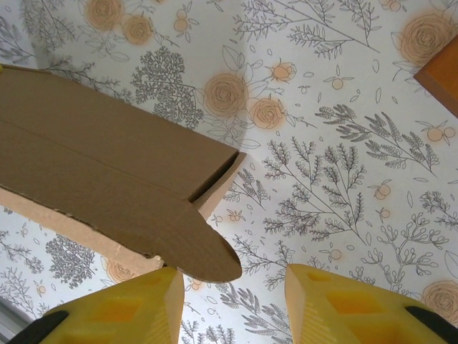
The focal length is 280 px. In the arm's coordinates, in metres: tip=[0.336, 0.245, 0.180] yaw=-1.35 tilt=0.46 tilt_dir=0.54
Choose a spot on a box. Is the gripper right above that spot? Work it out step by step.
Box: pixel (438, 77)
Spot straight below the gripper: (238, 269)
Offset right in the image ≈ 0.139 m
Offset up in the image ≈ 0.105 m
Image right, in the arm's axes = (cos(yaw), sin(yaw)) = (cos(-1.35), sin(-1.35)) = (0.219, -0.976)
Image up, in the arm's axes = (-sin(yaw), cos(yaw)) = (0.976, 0.219)
Move = offset right × image right + offset up × image up = 0.139 × (0.219, -0.976) + 0.105 × (0.976, 0.219) = (0.133, -0.113) m
New position = tip + move = (0.336, 0.245) + (0.133, -0.113) = (0.469, 0.132) m
Distance to move = √(0.133² + (-0.113)²) = 0.175 m
Lined up (within 0.02 m)? 0.175 ≥ 0.02, so no
